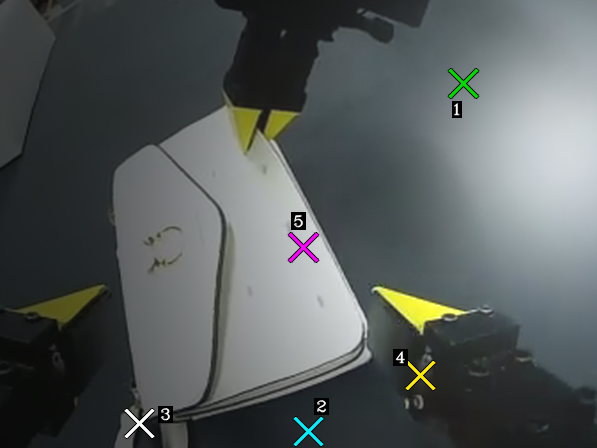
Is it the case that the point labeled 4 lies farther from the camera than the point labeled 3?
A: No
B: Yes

A

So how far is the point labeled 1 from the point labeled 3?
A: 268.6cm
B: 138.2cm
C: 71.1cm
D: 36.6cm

D

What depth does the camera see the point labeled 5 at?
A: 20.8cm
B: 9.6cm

A

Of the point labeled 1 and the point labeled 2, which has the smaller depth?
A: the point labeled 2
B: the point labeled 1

A

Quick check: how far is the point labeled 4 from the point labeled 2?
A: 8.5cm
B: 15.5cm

B

